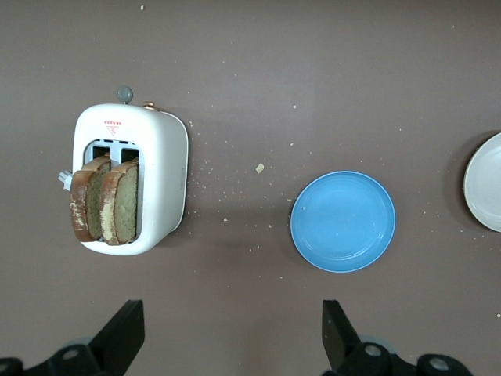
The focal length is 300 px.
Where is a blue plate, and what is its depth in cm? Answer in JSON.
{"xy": [343, 213], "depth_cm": 58.8}
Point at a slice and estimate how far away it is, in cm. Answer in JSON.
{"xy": [119, 189], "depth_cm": 37.8}
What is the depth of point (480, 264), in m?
0.599
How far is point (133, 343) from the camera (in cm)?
13.8
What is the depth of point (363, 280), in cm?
61.1
